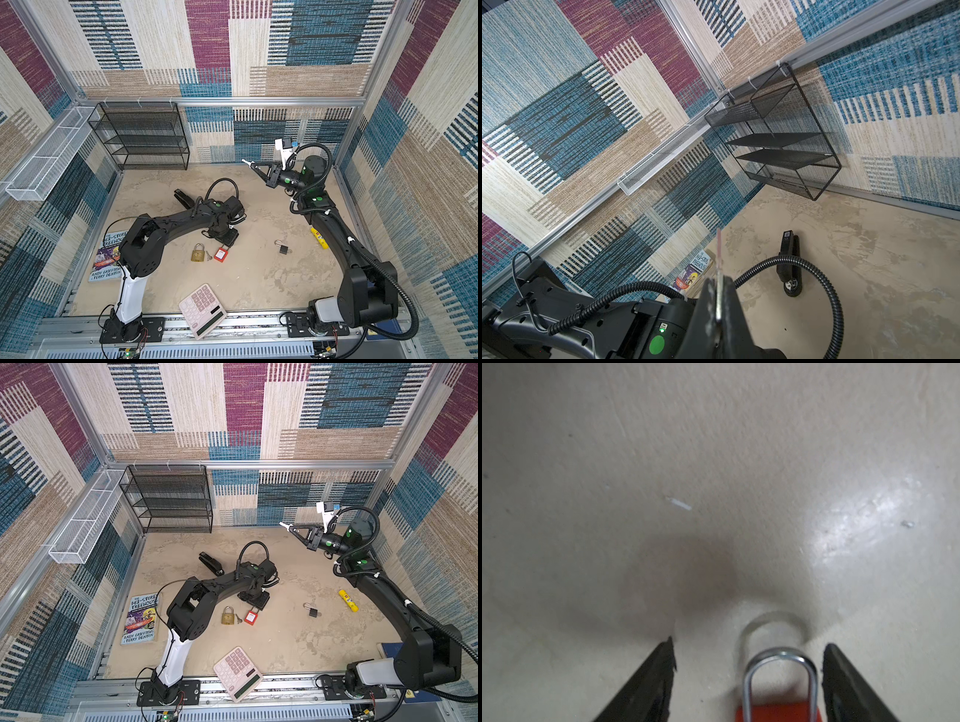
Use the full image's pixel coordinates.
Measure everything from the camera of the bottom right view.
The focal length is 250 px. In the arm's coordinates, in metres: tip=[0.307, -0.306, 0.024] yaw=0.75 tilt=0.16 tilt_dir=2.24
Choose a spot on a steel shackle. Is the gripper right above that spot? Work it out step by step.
Steel shackle: pixel (813, 692)
Going straight down, the gripper lands at: (746, 639)
Offset right in the picture ≈ 0.028 m
Offset up in the picture ≈ -0.020 m
Picture right, in the arm's axes = (cos(yaw), sin(yaw)) = (cos(0.75), sin(0.75)) = (0.732, 0.682)
Picture up, in the arm's axes = (-sin(yaw), cos(yaw)) = (-0.682, 0.732)
Move = offset right × picture right + offset up × picture up = 0.028 × (0.732, 0.682) + (-0.020) × (-0.682, 0.732) = (0.034, 0.004) m
New position = tip + move = (0.307, -0.306) + (0.034, 0.004) = (0.341, -0.302) m
Distance to move = √(0.034² + 0.004²) = 0.034 m
Lined up (within 0.02 m)? 0.034 ≥ 0.02, so no
